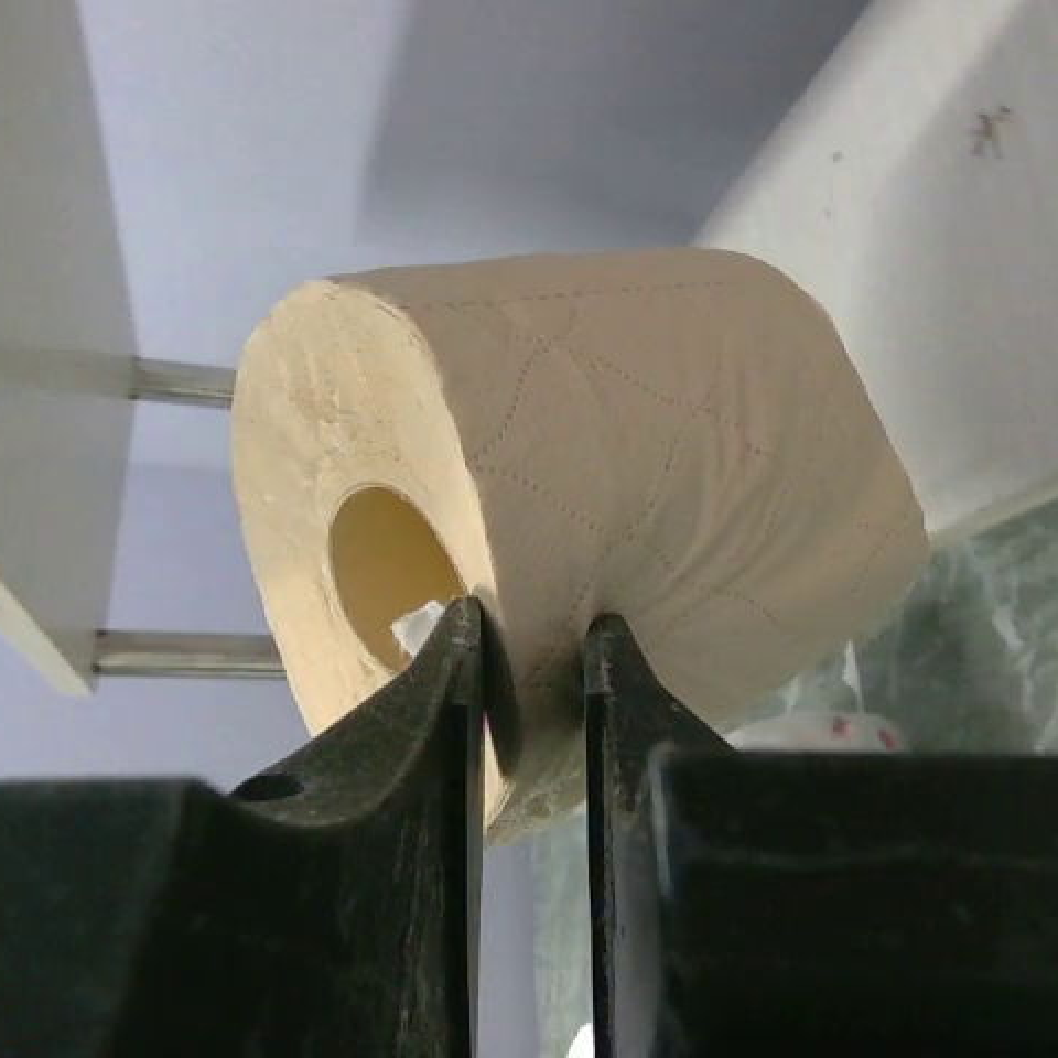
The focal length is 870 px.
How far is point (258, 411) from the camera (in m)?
0.172
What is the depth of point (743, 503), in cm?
14.2
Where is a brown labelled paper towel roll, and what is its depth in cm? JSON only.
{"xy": [635, 435], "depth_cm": 13.3}
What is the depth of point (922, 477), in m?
0.276
